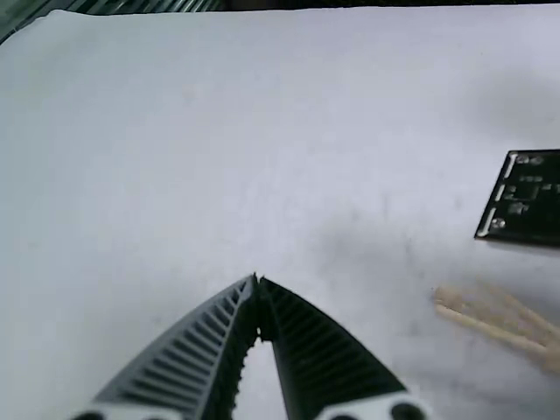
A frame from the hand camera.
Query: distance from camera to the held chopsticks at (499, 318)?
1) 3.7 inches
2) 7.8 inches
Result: 2)
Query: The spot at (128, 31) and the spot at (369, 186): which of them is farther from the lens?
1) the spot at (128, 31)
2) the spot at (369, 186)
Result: 1)
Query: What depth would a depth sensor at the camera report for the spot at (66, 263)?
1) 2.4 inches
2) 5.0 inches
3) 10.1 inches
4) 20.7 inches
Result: 3)
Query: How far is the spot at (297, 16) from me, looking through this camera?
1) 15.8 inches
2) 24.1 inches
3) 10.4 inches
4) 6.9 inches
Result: 1)
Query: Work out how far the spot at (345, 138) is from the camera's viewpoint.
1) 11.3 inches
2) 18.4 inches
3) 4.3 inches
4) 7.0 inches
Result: 1)
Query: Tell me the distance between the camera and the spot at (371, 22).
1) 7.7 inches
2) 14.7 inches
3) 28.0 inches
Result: 2)
